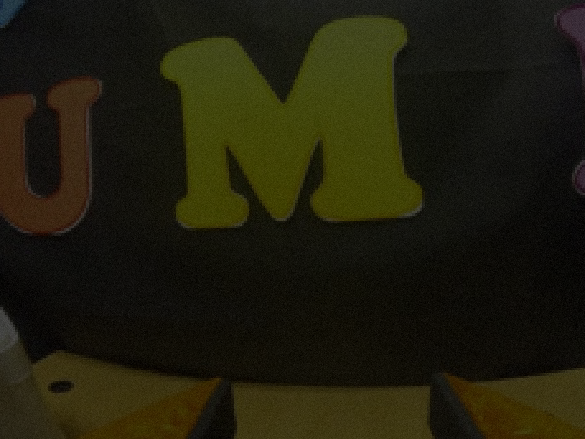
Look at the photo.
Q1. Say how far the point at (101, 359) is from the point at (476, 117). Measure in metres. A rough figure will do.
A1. 0.87 m

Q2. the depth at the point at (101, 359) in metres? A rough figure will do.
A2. 0.82 m

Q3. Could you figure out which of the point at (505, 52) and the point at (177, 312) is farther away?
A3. the point at (177, 312)

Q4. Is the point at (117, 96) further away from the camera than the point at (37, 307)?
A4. no

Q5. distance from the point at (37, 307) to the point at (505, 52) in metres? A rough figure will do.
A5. 0.99 m

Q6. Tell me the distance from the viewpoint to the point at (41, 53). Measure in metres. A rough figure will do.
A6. 0.69 m

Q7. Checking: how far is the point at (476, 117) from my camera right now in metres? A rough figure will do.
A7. 0.55 m

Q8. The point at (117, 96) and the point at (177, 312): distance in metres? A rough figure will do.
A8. 0.43 m

